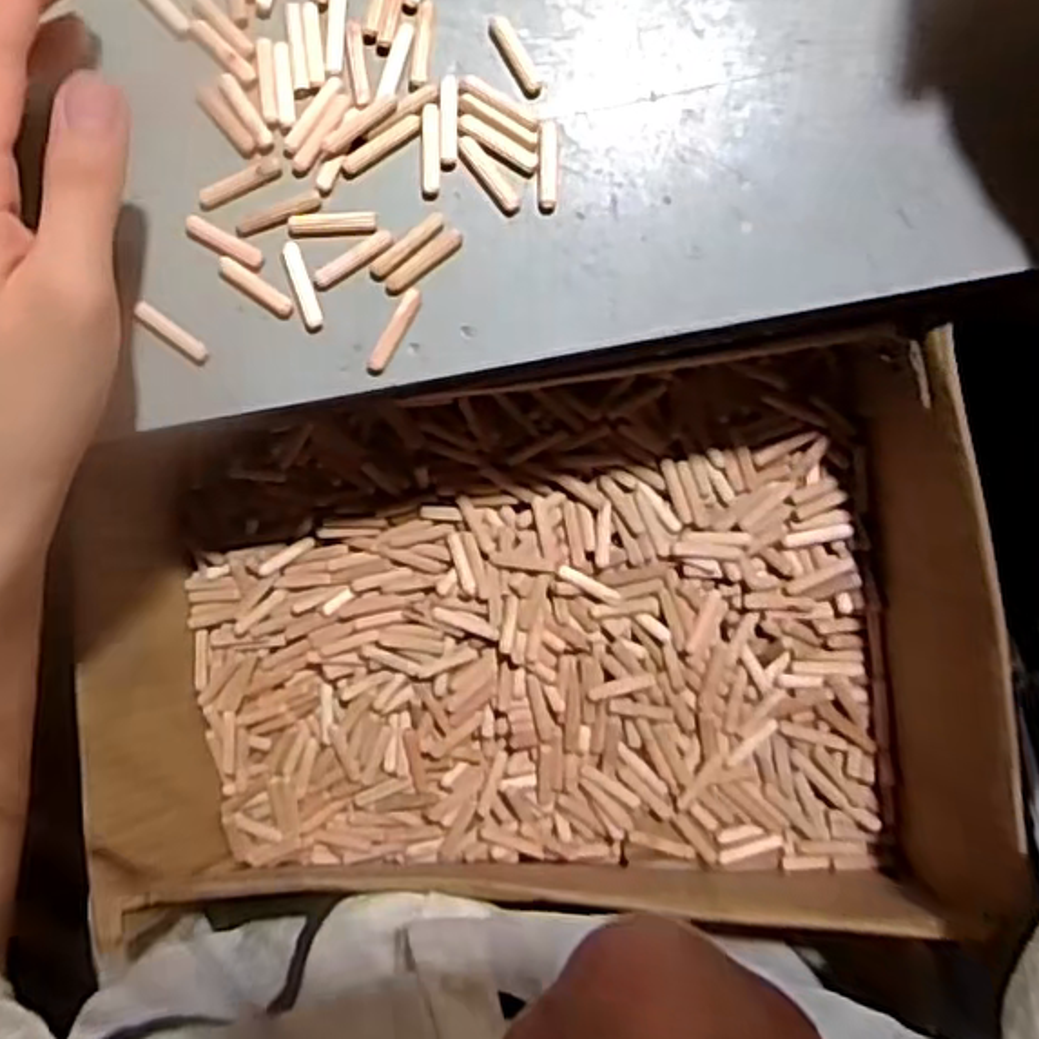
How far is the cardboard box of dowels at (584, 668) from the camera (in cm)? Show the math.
Opposite edges: (73, 704), (1008, 625)
Actual size ≈ 39.9 cm
Apparent size = √((1008 − 73)² + (704 − 625)²) = 938 px
Focal length ≈ 1010 px
Depth = focal length × actual size ÷ apparent size = 1010 × 39.9 ÷ 938 = 43.0 cm
